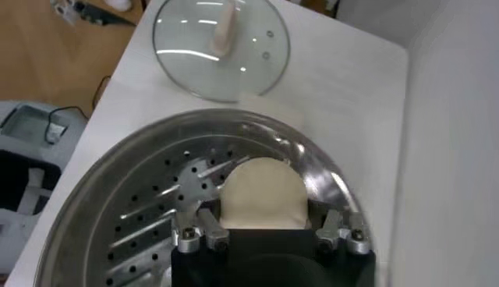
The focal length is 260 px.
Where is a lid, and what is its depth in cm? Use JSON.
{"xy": [221, 39], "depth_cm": 48.7}
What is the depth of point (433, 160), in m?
0.460
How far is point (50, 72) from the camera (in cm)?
121.6
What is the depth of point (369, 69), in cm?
57.8
